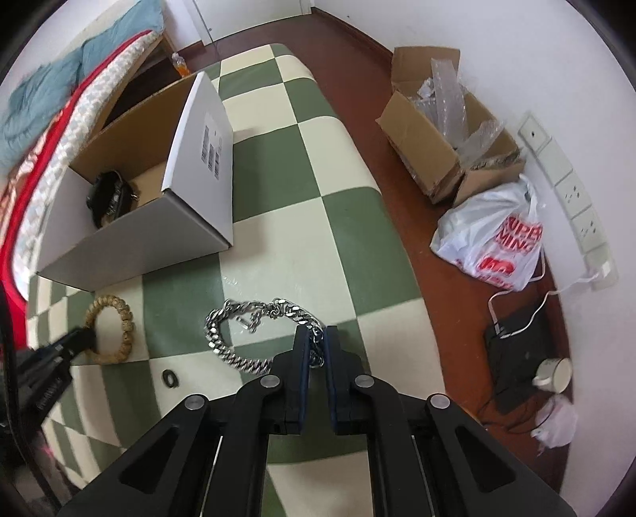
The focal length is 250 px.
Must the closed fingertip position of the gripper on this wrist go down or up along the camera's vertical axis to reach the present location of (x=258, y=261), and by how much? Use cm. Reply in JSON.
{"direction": "up", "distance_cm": 4.2}

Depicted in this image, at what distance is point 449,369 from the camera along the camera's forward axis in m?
0.507

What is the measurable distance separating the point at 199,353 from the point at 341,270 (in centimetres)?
10.6

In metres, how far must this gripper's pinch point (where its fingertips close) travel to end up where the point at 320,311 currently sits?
0.017

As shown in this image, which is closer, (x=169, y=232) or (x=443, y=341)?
(x=169, y=232)

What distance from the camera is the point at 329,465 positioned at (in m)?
0.113

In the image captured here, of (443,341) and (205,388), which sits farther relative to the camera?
(443,341)

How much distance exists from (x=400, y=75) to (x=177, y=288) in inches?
28.68

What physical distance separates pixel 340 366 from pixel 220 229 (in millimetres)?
101

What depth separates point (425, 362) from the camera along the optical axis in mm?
125

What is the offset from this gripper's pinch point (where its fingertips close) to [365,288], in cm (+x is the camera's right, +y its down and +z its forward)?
(2.7, -2.6, 1.1)

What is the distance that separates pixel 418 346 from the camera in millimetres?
128

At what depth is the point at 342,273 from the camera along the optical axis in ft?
0.473

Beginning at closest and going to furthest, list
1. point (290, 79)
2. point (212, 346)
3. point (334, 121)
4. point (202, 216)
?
1. point (202, 216)
2. point (212, 346)
3. point (334, 121)
4. point (290, 79)

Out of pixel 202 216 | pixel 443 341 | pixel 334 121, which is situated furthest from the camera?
pixel 443 341

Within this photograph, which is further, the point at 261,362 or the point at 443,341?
the point at 443,341

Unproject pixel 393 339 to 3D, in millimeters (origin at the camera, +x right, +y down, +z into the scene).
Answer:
(44, 39, 130)

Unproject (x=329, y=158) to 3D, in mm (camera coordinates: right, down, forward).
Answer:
(10, -82, 167)

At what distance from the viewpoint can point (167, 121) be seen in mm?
153

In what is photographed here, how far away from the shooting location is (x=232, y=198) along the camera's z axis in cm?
16.8

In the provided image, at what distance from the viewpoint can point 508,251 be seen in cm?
40.2

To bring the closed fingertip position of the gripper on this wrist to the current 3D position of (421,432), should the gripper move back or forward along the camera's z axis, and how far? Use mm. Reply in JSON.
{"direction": "back", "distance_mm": 68}

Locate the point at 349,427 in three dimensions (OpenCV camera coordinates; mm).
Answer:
(11, 50, 66)

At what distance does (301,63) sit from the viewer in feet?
0.733

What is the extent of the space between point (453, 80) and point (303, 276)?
2.494 feet

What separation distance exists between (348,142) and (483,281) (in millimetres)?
583

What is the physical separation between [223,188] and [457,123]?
2.363ft
